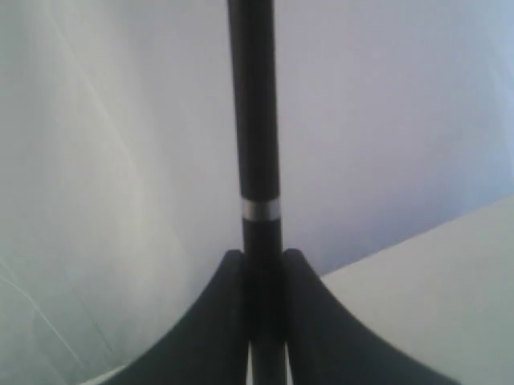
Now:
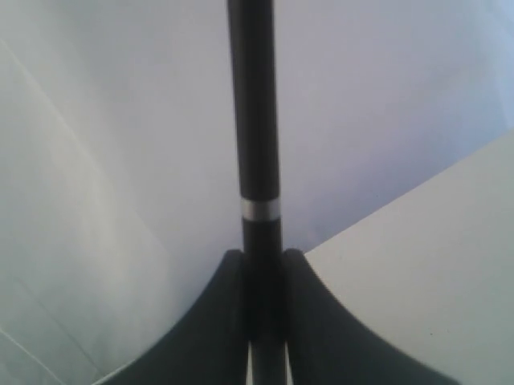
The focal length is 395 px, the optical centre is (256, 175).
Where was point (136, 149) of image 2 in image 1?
[178, 170]
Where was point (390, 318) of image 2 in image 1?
hidden
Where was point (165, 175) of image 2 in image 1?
[199, 194]
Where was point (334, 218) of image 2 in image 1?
[343, 251]
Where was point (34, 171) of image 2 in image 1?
[90, 178]
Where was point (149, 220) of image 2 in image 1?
[179, 232]
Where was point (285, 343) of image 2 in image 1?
on the gripper
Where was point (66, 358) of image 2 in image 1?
[89, 344]
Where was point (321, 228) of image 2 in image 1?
[330, 258]
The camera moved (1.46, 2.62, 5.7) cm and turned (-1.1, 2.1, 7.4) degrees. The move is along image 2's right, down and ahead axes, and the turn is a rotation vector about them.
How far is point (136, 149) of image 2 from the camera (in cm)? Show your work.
Same point in image 1: (178, 170)
Lens distortion: small
Without the rotation = (178, 170) rotated by (1.1, -2.1, -7.4) degrees = (162, 173)
Parallax in x = 162 - 136 = 26 px
Pixels from centre = 162 - 256 = -94 px
Depth = (focal length * move right - pixels from centre * move ahead) / parallax = (395 * 1.46 - (-94) * 5.7) / 26 = (576.7 - (-535.8)) / 26 = 1112.5 / 26 = 42.8 cm
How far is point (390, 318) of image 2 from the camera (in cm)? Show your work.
Same point in image 1: hidden, so can't triangulate
Estimated depth ~ 33.3 cm
